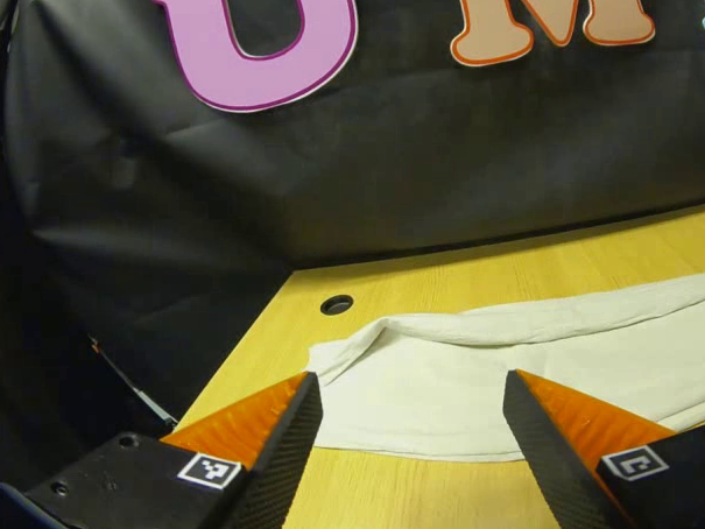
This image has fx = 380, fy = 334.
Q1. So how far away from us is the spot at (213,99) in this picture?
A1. roughly 44 cm

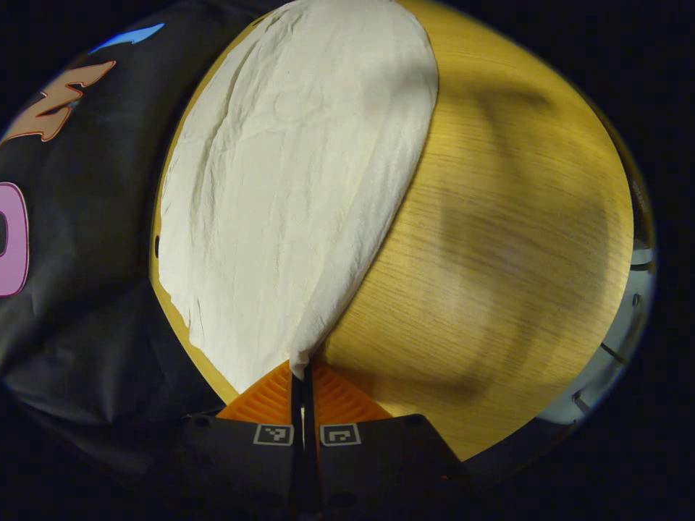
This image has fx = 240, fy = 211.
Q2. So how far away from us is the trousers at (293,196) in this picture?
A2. roughly 14 cm

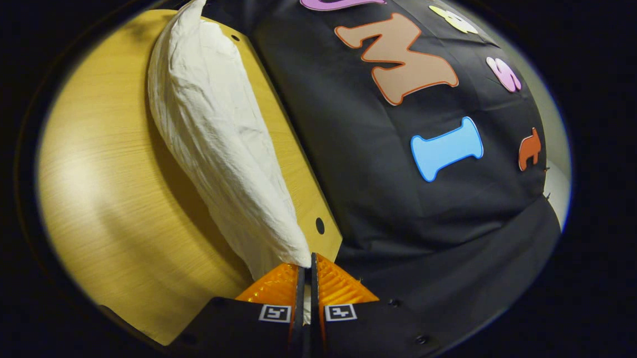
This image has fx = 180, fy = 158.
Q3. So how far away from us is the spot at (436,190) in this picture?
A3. roughly 53 cm

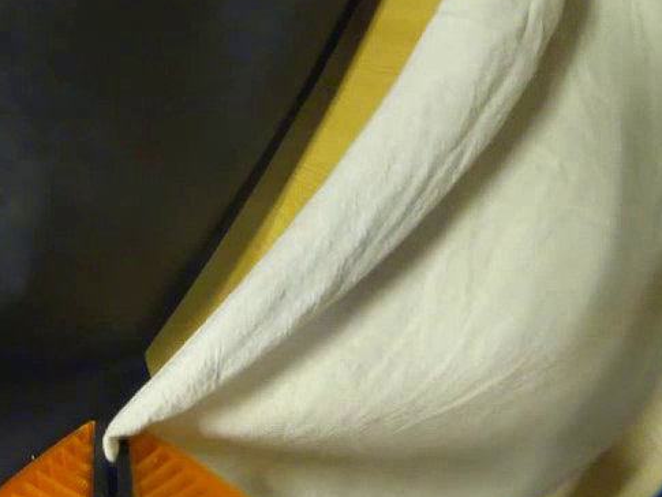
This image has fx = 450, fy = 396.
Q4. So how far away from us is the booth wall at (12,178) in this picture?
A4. roughly 24 cm

